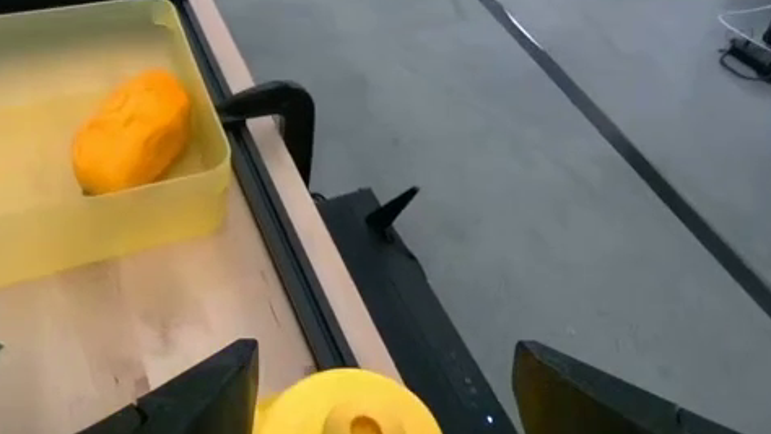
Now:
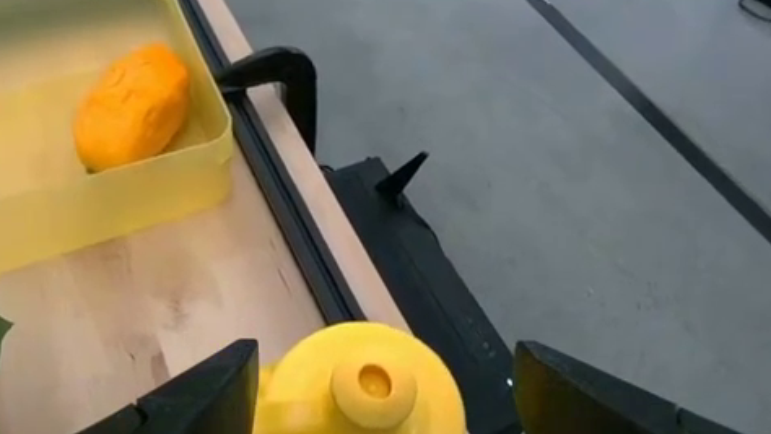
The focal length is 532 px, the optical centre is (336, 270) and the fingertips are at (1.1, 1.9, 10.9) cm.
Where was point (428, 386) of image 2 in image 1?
out of view
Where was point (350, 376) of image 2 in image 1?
[342, 425]
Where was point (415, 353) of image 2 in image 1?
[405, 405]
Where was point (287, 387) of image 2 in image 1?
[278, 431]
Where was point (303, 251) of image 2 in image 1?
[293, 283]
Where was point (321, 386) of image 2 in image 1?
[312, 433]
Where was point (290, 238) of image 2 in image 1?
[281, 269]
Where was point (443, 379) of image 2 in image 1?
[431, 433]
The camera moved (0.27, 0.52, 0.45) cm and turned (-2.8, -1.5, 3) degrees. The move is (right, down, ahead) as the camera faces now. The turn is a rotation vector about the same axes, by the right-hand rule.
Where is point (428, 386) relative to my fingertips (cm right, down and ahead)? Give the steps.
In image 1: out of view, so can't triangulate
Depth ≈ 12.0 cm
Right of the camera = (x - centre x) * depth / focal length = (428 - 336) * 12.0 / 532 = 2.1 cm
Down from the camera = (y - centre y) * depth / focal length = (386 - 270) * 12.0 / 532 = 2.6 cm
From the fingertips = (right, down, depth) - fingertips = (2.1, 2.6, 12.0) - (1.1, 1.9, 10.9) = (1.0, 0.7, 1.1) cm
Is that point where the fingertips would close? maybe
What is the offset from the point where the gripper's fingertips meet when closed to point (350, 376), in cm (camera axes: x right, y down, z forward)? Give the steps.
In image 1: (342, 425)
Lens distortion: small
Corrected for the turn = (342, 425) rotated by (2.8, 1.5, -3) degrees = (363, 396)
Parallax in y = 396 - 376 = 20 px
Pixels from centre = 396 - 270 = 126 px
Depth = (focal length * move down - pixels from centre * move ahead) / parallax = (532 * 0.52 - 126 * 0.45) / 20 = (276.64 - 56.7) / 20 = 219.94 / 20 = 11.0 cm
Right of the camera = (x - centre x) * depth / focal length = (350 - 336) * 11.0 / 532 = 0.3 cm
Down from the camera = (y - centre y) * depth / focal length = (376 - 270) * 11.0 / 532 = 2.2 cm
From the fingertips = (right, down, depth) - fingertips = (0.3, 2.2, 11.0) - (1.1, 1.9, 10.9) = (-0.8, 0.3, 0.1) cm
Is that point where the fingertips would close? yes
